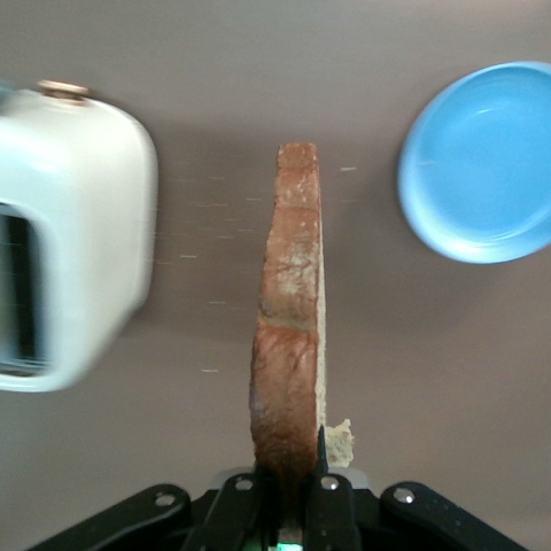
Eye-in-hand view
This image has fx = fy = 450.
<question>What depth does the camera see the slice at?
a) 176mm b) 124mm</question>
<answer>b</answer>
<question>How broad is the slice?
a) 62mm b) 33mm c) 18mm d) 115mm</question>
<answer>c</answer>
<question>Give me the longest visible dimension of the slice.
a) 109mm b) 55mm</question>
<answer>a</answer>
